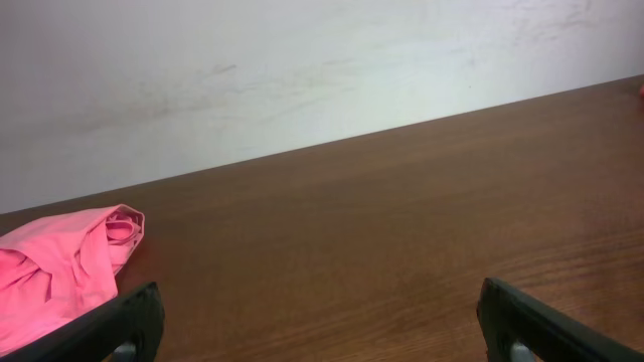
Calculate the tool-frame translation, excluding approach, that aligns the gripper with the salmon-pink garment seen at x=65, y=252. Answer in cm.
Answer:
28.2 cm left; 15.4 cm down.
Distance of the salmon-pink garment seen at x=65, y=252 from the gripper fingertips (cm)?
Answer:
38.6 cm.
